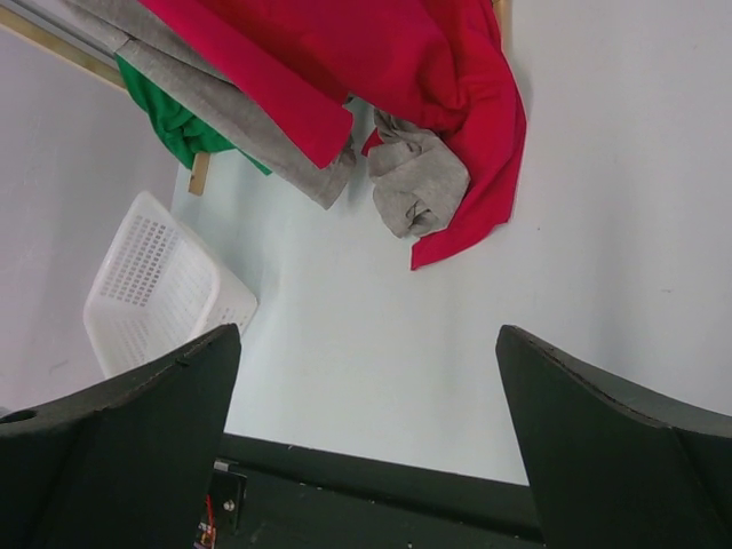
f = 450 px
whats closer to the camera the spot at pixel x=86, y=503 or the spot at pixel x=40, y=36
the spot at pixel x=86, y=503
Find the distance between the spot at pixel x=232, y=351 and the spot at pixel x=192, y=514.
4.7 centimetres
Of the spot at pixel x=232, y=351 and the spot at pixel x=317, y=101, which one is farther from the camera?
the spot at pixel x=317, y=101
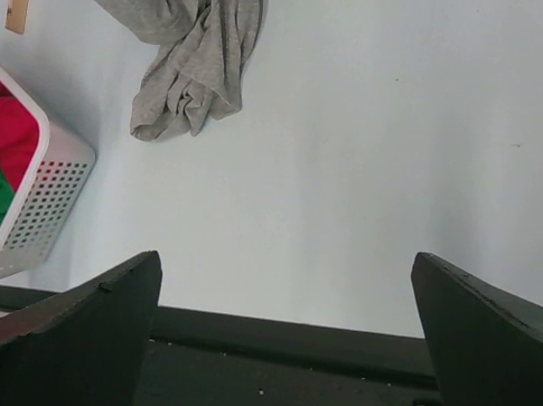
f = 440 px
whats closer to the camera the spot at pixel x=394, y=236 or the spot at pixel x=28, y=271
the spot at pixel x=394, y=236
Find the distance between the spot at pixel x=394, y=236 and the spot at pixel x=501, y=243.
8.7 centimetres
Of the spot at pixel x=319, y=371 and the spot at pixel x=501, y=243, which one is farther from the camera?
the spot at pixel x=319, y=371
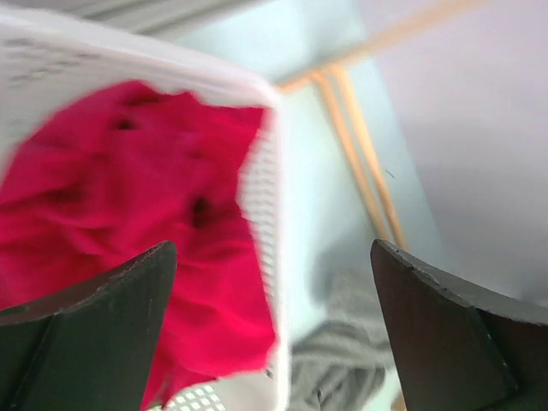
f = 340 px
whats closer to the camera the spot at pixel x=380, y=329 or the spot at pixel x=484, y=284
the spot at pixel x=380, y=329
Find the distance between the spot at pixel x=378, y=20 and the spot at pixel x=218, y=316.
52.8 centimetres
Of the spot at pixel x=495, y=284 and the spot at pixel x=62, y=301, which one is farther from the camera?
the spot at pixel x=495, y=284
